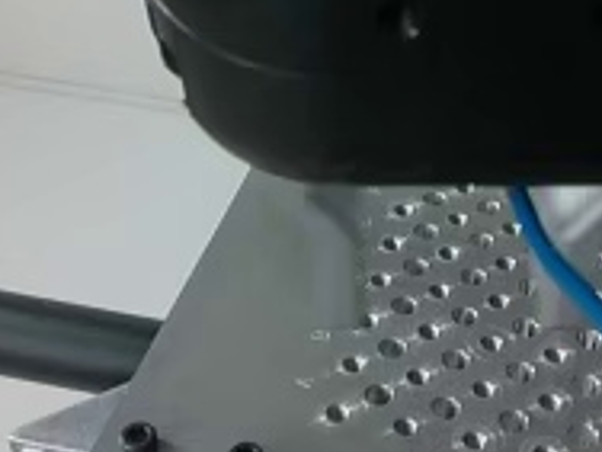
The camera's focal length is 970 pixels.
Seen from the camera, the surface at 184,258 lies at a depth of 1356 mm.
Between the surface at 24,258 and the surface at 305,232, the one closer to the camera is the surface at 305,232.
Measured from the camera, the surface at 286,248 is 339 mm away.
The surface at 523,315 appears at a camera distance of 313 mm.
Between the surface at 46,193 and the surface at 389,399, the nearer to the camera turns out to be the surface at 389,399.
